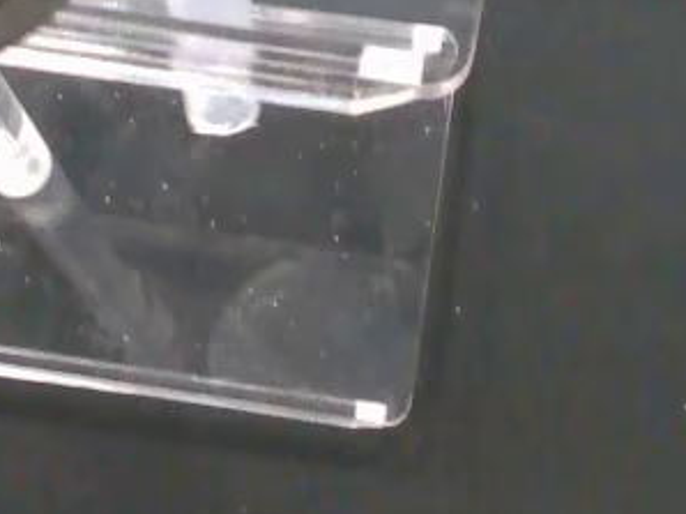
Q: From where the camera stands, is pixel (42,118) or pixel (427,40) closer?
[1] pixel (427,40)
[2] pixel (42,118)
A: 1
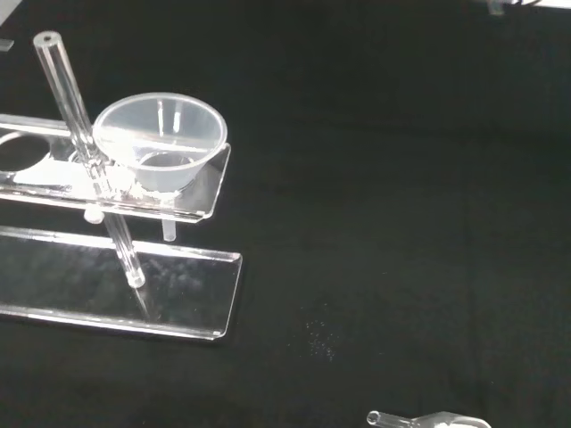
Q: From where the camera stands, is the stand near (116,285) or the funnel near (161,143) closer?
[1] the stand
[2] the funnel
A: 2
